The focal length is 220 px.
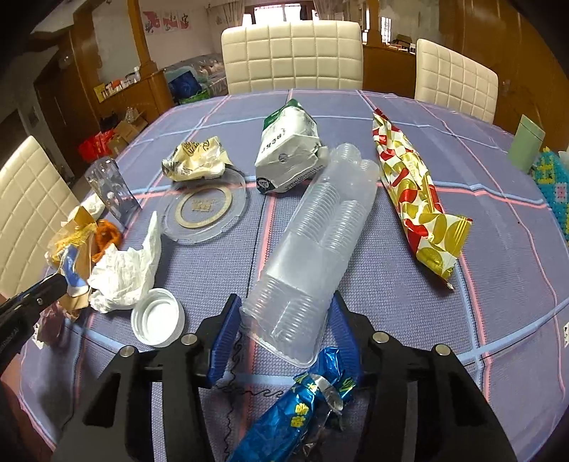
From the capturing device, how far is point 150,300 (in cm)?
12.8

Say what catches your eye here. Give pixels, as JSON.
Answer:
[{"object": "blue checked tablecloth", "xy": [498, 284]}]

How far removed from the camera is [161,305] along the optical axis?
0.427 ft

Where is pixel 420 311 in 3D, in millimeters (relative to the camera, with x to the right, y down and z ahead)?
(88, 45, 116)

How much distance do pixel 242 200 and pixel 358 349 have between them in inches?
6.04

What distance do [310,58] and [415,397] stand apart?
0.690 meters

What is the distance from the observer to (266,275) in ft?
0.391

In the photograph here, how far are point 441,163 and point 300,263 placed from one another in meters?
0.238

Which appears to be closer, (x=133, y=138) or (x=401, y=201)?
(x=401, y=201)

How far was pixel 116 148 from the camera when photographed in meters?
1.592

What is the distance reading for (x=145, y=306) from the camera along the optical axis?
0.413 ft

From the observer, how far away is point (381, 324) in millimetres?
115

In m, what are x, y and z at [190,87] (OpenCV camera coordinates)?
(-1.103, -1.806, 1.920)

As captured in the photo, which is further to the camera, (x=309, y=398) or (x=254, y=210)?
(x=254, y=210)

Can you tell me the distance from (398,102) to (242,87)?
0.424 m

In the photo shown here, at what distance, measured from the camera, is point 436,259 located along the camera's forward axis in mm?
110

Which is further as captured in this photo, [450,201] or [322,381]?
[450,201]

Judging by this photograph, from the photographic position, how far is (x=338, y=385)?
85 millimetres
